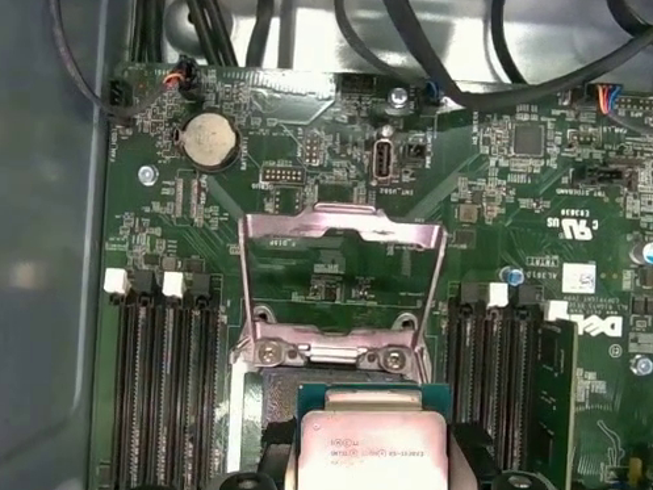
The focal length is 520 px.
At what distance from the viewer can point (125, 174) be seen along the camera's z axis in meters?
0.205

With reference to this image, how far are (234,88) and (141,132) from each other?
0.040 meters

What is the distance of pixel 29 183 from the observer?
0.530ft

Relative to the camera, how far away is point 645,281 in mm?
198

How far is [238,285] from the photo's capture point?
0.203 metres

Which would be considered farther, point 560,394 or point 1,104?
point 560,394

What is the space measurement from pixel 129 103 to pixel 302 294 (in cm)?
10.0

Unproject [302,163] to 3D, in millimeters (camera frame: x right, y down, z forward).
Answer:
(-9, -32, 204)

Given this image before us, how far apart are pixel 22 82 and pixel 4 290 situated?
0.062 m

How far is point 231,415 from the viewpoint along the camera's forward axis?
20.1 centimetres

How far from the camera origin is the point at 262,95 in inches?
8.06

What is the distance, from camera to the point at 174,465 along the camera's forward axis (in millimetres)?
201

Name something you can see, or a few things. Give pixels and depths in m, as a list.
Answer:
- cpu (371, 469): 0.144 m

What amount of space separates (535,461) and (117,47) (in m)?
0.228

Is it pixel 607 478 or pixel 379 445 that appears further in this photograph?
pixel 607 478

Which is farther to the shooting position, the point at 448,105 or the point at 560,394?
the point at 448,105

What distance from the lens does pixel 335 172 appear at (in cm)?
20.4

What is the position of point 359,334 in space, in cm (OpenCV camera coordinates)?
(1.2, 3.3, 19.4)
